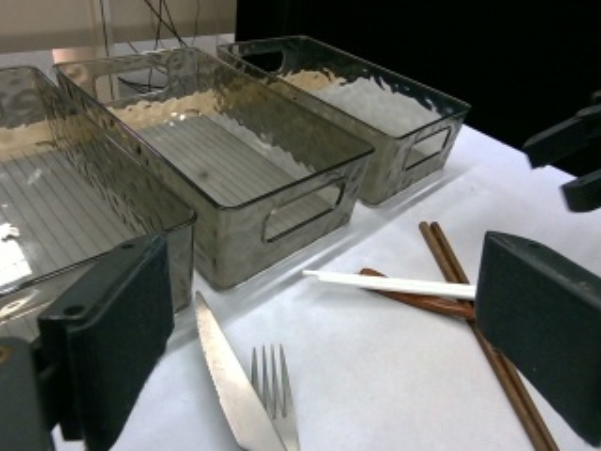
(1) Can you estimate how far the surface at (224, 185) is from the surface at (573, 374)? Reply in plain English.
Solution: It's about 344 millimeters.
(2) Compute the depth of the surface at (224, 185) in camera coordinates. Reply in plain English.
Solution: Looks like 386 millimeters.
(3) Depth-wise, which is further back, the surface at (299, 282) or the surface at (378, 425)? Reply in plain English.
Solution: Looks like the surface at (299, 282).
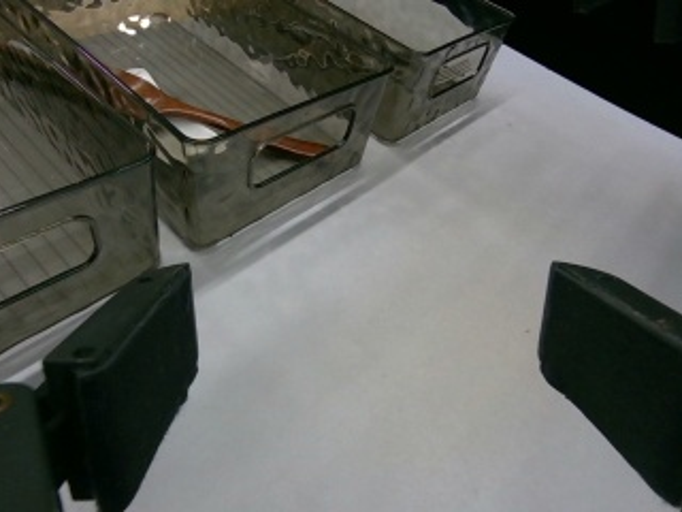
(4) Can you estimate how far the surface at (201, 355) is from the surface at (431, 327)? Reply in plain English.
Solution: It's about 126 millimeters.
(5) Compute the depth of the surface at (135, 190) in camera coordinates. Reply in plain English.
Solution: Looks like 196 millimeters.
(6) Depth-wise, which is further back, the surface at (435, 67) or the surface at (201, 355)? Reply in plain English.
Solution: Looks like the surface at (435, 67).
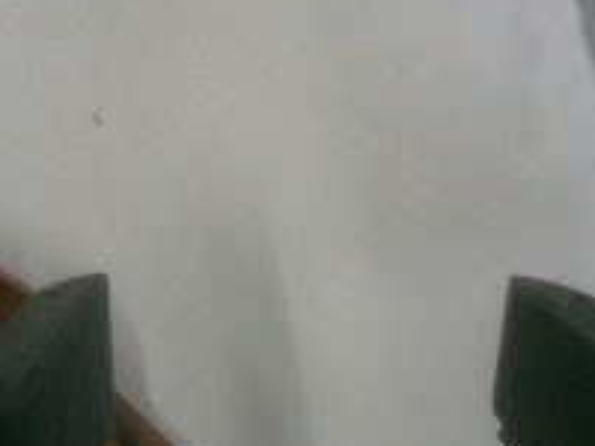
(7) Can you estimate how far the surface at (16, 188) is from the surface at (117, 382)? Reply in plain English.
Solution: It's about 51 millimeters.
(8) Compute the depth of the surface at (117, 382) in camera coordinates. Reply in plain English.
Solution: Looks like 147 millimeters.
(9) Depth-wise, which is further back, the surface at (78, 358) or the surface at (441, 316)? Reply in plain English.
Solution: Looks like the surface at (441, 316).
